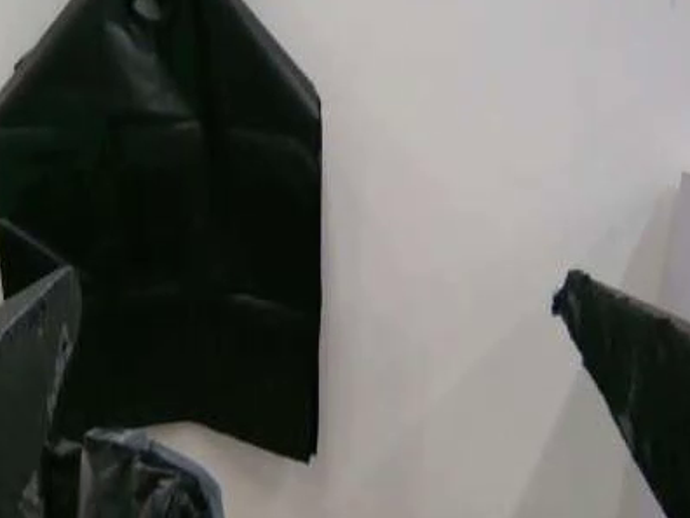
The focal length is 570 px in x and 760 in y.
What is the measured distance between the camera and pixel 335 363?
1.901ft

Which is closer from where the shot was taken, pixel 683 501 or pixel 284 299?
pixel 683 501

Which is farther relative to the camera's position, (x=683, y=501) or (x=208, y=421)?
(x=208, y=421)

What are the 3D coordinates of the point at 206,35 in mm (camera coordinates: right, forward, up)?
(-121, 480, 144)

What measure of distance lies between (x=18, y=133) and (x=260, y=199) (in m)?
0.22

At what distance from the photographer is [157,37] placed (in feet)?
1.57

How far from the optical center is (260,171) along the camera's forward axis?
1.618ft

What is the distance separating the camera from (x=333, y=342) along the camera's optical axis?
57.4 centimetres

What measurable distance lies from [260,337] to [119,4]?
254mm

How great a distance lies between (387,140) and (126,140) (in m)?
0.24

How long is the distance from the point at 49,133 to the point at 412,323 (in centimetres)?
36.6

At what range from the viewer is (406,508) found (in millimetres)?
622

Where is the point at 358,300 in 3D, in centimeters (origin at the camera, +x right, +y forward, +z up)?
(1.0, 56.6, -3.1)

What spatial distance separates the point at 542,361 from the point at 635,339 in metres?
0.52

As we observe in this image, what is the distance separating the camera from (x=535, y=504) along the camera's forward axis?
635 millimetres

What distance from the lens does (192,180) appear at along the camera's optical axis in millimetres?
507

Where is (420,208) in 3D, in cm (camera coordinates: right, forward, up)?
(6.8, 55.2, 3.5)

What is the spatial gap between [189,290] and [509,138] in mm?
315

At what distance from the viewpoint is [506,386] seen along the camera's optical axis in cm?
60.1

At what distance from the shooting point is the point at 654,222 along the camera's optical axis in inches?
22.74
